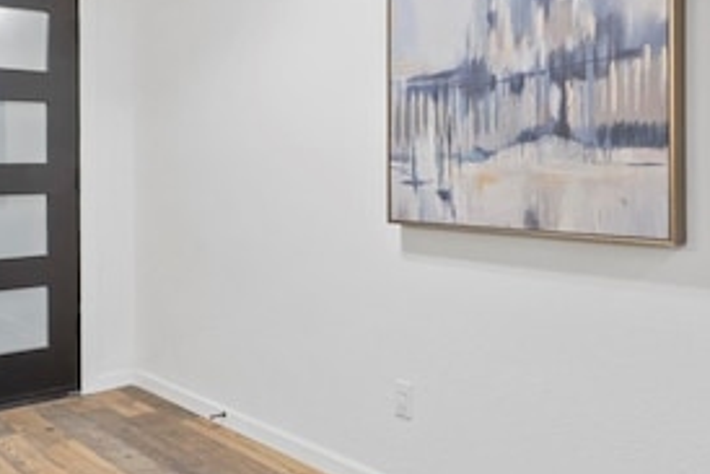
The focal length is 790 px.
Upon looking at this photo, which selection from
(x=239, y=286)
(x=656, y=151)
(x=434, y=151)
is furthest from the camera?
(x=239, y=286)

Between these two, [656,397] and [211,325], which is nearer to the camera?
[656,397]

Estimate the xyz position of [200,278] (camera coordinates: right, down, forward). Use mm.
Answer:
(-724, 186, 3625)

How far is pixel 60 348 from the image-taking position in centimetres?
381

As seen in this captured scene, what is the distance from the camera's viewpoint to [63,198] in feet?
12.4

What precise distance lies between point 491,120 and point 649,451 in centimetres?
97

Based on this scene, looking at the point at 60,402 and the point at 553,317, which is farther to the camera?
the point at 60,402

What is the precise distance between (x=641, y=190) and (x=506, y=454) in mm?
895

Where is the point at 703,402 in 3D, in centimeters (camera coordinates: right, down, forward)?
(82, 39, 205)

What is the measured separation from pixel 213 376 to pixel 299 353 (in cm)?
63

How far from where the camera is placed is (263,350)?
3301 millimetres

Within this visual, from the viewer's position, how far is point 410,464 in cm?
272

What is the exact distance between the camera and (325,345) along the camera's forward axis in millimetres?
3021

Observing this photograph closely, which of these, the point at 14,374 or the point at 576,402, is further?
the point at 14,374

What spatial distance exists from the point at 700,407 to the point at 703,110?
28.2 inches

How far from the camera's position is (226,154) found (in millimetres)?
3419

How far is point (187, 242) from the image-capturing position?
369cm

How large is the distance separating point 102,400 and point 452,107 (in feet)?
7.75

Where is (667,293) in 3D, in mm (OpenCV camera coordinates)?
(761, 134, 2089)

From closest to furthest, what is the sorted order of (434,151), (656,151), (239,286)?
(656,151), (434,151), (239,286)

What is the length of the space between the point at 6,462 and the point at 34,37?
6.39ft

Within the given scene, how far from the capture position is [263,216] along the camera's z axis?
3.26 m

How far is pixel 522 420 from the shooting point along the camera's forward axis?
2.42m
